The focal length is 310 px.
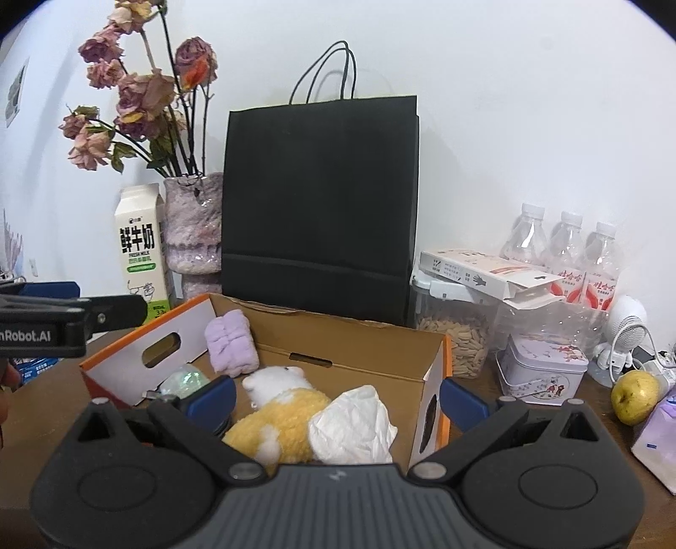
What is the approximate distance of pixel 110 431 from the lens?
0.199 ft

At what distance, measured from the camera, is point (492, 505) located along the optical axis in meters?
0.042

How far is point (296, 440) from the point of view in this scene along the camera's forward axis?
219 millimetres

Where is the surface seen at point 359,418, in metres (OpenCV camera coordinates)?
(0.015, 0.087, 0.229)

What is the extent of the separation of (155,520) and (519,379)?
373 mm

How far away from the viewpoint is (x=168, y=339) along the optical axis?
0.358 m

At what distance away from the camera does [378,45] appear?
342mm

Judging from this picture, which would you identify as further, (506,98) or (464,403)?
(506,98)

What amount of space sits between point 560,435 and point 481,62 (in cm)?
47.0

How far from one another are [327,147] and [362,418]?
0.924ft

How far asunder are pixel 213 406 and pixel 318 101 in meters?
0.455

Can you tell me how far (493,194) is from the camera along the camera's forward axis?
37.9cm

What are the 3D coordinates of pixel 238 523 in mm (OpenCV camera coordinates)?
(-16, 36, 40)

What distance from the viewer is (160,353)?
0.339 metres

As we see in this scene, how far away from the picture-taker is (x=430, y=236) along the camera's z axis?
430 millimetres

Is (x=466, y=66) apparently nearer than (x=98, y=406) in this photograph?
No

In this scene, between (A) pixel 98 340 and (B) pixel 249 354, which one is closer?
(B) pixel 249 354

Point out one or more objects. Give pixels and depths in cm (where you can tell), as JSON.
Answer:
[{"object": "rolled purple towel", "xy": [231, 344], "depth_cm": 34.8}, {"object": "tin", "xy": [545, 367], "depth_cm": 30.0}, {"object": "open cardboard box", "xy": [372, 342], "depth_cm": 36.5}, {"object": "seed jar", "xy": [456, 333]}, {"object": "black paper bag", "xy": [319, 202], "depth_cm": 34.8}, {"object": "yellow-green fruit", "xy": [634, 397]}]
